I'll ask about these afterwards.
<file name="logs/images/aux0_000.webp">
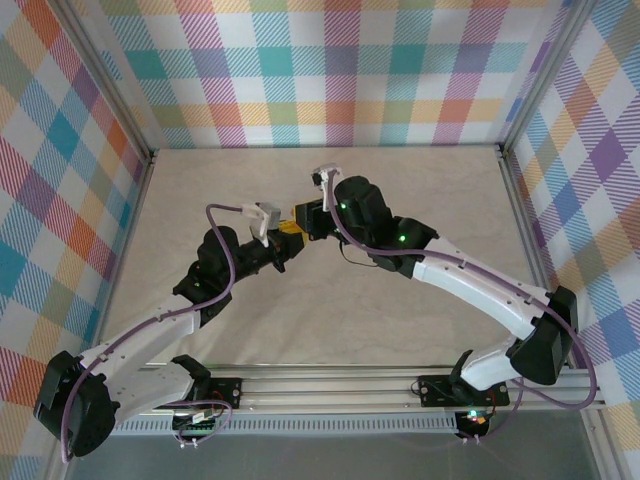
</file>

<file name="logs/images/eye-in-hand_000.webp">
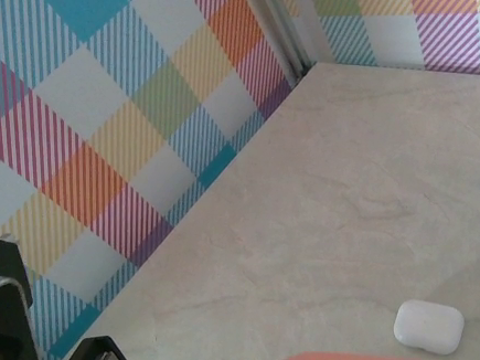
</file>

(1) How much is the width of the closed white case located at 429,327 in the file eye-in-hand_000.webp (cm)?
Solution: 5.8
